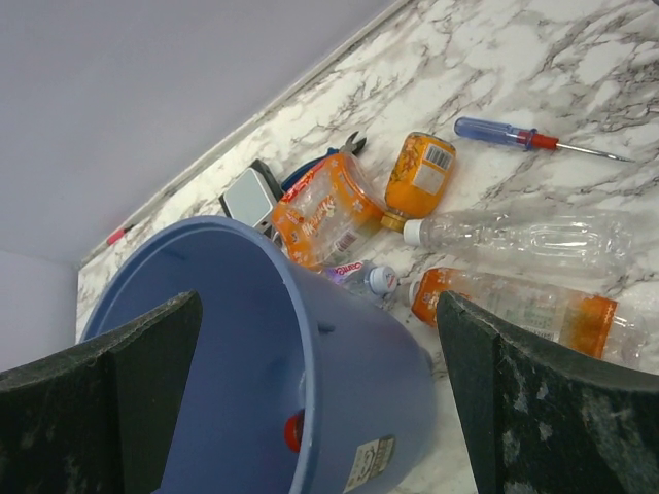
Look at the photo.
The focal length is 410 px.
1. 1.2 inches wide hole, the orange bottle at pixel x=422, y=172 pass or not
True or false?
False
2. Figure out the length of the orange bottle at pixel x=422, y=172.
About 4.5 inches
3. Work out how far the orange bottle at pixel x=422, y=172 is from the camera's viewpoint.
About 17.9 inches
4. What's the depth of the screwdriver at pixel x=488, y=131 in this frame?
About 18.3 inches
